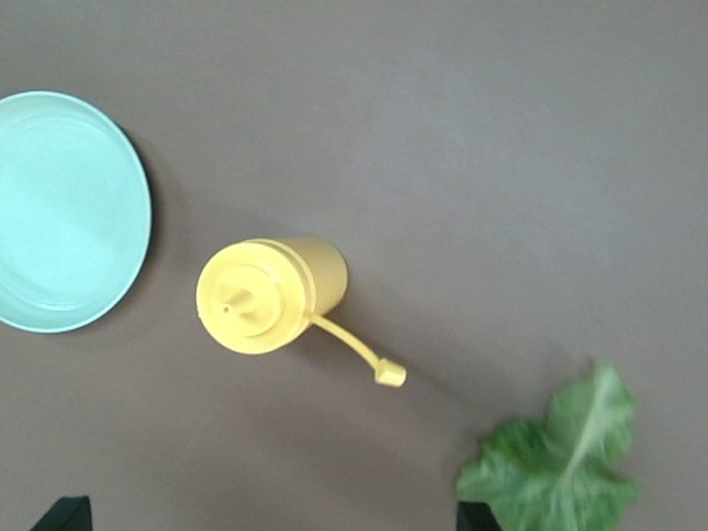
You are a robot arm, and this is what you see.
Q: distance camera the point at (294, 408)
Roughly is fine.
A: 50 centimetres.
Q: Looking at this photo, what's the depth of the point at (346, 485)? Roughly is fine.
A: 50 centimetres.
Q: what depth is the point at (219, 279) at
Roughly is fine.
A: 32 centimetres.
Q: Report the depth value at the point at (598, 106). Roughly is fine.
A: 46 centimetres.
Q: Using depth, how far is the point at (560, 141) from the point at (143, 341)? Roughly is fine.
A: 37 centimetres.
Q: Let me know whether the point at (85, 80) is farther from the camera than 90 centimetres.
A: No.
